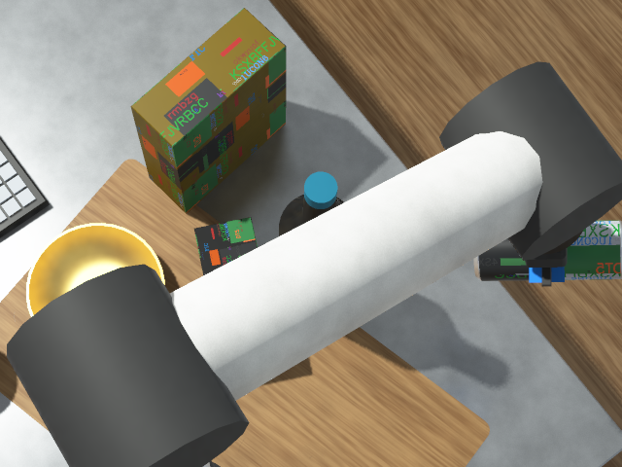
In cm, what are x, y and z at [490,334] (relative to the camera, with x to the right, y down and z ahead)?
(19.7, 11.0, 148.4)

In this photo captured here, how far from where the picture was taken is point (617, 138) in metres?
2.449

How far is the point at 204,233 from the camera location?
1.438 meters

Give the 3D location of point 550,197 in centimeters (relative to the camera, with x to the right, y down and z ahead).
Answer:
(16.9, -2.5, 95.5)

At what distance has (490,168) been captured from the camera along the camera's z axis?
937mm

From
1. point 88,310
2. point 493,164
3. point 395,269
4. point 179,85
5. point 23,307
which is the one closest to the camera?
point 88,310

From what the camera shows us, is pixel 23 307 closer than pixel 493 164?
No

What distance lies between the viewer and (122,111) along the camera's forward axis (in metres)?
1.558

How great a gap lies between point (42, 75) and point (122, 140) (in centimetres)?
12.6

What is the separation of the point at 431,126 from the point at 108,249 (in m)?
1.074

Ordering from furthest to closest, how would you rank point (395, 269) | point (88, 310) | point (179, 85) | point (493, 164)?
point (179, 85) > point (493, 164) > point (395, 269) > point (88, 310)

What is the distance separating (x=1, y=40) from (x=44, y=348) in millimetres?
898

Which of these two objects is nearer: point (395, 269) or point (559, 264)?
point (395, 269)

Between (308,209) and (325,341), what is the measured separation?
0.396m

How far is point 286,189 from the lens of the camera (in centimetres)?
153.2

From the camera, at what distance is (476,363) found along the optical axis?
1.473 meters

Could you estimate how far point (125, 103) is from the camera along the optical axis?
1.561 m

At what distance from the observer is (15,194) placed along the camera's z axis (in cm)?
150.8

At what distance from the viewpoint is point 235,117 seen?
1407 millimetres

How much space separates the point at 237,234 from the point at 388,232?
1.891 feet

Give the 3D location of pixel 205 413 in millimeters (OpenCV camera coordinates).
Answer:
(-59, 100, 752)

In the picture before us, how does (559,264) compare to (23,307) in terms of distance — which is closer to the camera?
(559,264)

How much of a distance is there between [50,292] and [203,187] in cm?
20.3
